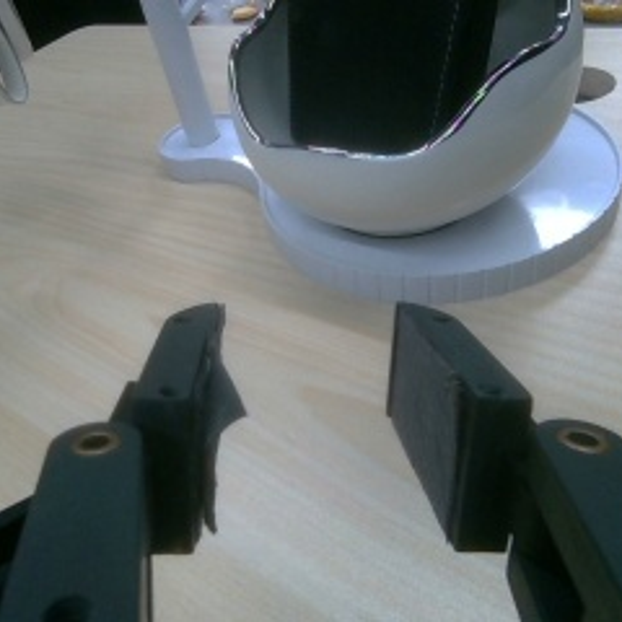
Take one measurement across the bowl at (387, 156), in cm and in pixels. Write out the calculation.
Actual size ~ 12.2 cm
Opposite edges: (234, 117), (566, 117)
Size in pixels = 566 - 234 = 332 px
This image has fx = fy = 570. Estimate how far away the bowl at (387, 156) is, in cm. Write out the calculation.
Depth = focal length * actual size / size in pixels = 570 * 12.2 / 332 = 20.9 cm
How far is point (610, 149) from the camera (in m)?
0.259
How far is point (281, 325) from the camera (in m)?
0.243
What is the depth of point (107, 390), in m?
0.239
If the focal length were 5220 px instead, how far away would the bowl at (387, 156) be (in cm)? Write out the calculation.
Depth = focal length * actual size / size in pixels = 5220 * 12.2 / 332 = 191.8 cm
